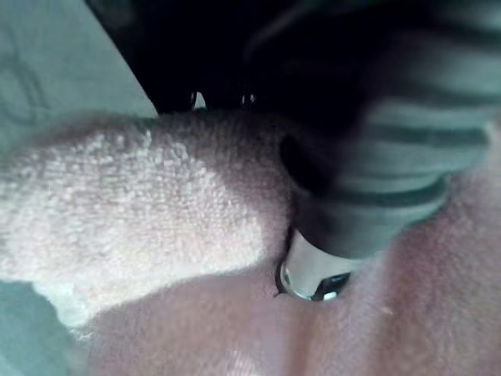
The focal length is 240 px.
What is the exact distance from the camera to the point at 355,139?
2.66 inches

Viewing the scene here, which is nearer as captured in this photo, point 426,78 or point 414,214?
point 426,78

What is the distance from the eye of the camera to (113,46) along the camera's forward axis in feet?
0.462

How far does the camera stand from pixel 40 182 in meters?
0.089

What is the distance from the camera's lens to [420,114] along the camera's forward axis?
60 millimetres

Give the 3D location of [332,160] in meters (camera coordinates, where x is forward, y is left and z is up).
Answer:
(0.076, -0.024, 0.011)

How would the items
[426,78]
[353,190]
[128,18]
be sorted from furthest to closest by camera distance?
[128,18] > [353,190] > [426,78]

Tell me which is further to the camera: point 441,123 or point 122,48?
point 122,48

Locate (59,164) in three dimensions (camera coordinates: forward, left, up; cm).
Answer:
(9.1, 7.6, 1.2)

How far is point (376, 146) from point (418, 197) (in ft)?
0.094

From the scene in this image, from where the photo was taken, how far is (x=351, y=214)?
0.083 m

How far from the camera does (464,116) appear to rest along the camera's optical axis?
0.201ft

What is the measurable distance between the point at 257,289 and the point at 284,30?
9.4 cm

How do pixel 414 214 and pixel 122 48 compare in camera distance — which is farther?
pixel 122 48

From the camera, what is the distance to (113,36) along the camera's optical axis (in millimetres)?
131

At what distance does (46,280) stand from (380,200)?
0.125 m

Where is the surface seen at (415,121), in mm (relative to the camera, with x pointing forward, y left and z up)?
(61, -41, 19)

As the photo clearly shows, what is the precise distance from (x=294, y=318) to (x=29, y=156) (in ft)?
0.410

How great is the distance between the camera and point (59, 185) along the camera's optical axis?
0.290 ft

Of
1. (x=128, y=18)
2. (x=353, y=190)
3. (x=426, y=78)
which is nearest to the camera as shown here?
(x=426, y=78)

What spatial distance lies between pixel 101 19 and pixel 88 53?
3.89 inches

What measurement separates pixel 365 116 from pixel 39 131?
0.412 feet

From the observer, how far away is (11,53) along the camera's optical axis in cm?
18.0
